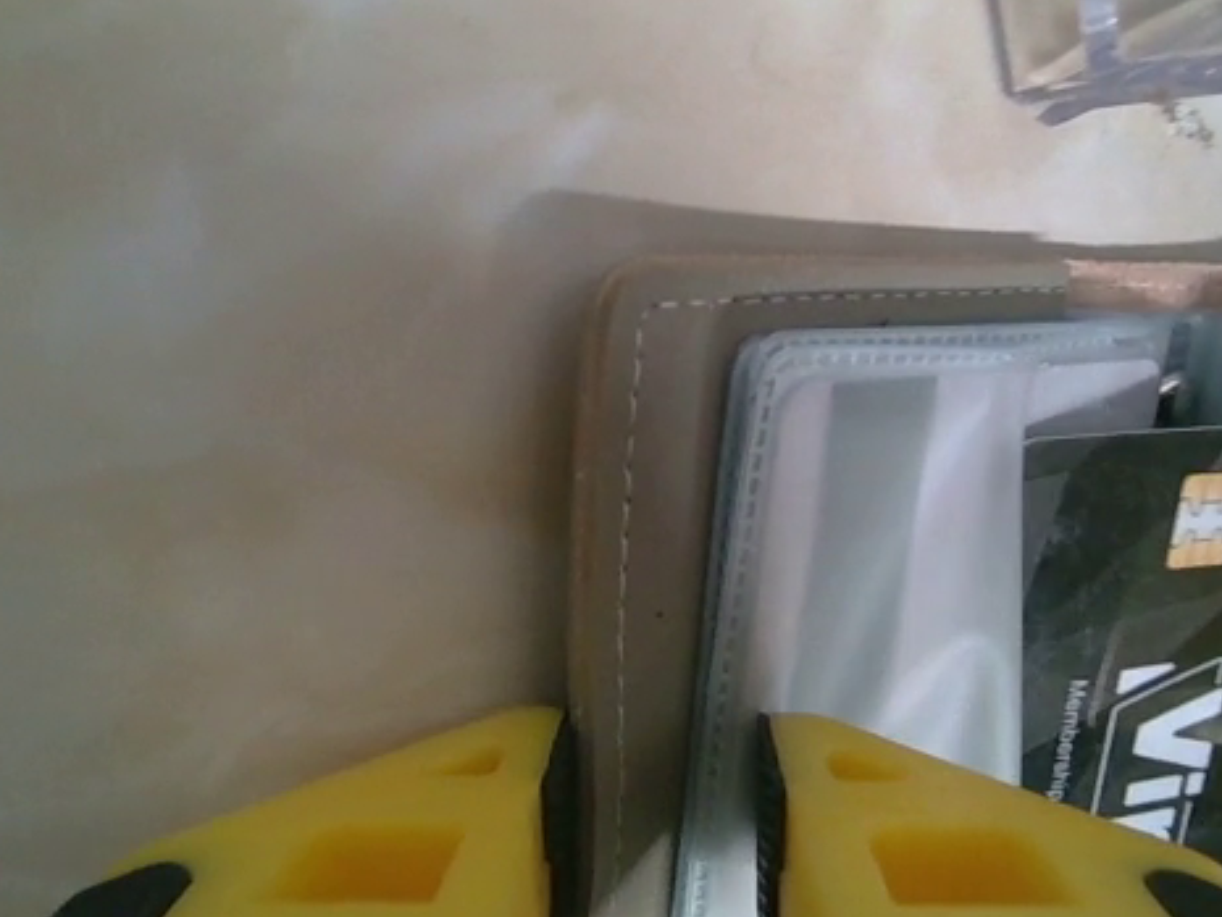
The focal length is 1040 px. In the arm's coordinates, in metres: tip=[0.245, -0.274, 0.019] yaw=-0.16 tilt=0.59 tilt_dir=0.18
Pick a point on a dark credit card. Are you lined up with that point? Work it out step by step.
Dark credit card: pixel (1204, 560)
Going straight down, the gripper lands at: (667, 761)
Offset right in the picture: about 0.060 m
Offset up in the picture: about 0.011 m
Picture right, in the arm's axes = (cos(yaw), sin(yaw)) = (cos(-0.16), sin(-0.16)) = (0.987, -0.159)
Picture up, in the arm's axes = (-sin(yaw), cos(yaw)) = (0.159, 0.987)
Move = offset right * picture right + offset up * picture up = 0.060 * (0.987, -0.159) + 0.011 * (0.159, 0.987) = (0.061, 0.001) m
Target = tip + move = (0.245, -0.274) + (0.061, 0.001) = (0.306, -0.273) m
Length of the move = sqrt(0.061^2 + 0.001^2) = 0.061 m
Lined up (within 0.02 m)? 0.061 >= 0.02, so no
